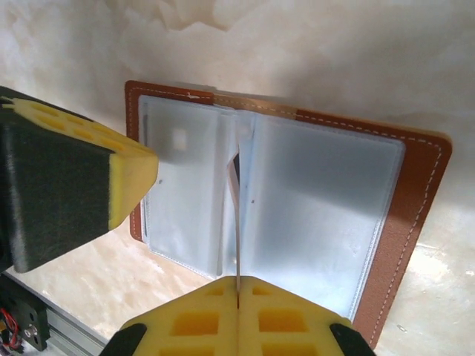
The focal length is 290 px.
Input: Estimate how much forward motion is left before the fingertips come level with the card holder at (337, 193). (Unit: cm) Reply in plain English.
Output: The axial distance from the jaws to the card holder at (337, 193) is 4.3 centimetres.
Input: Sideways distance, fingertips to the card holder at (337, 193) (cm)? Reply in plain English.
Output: Centering the tool tip on the card holder at (337, 193) calls for a sideways translation of 4.3 centimetres to the right.
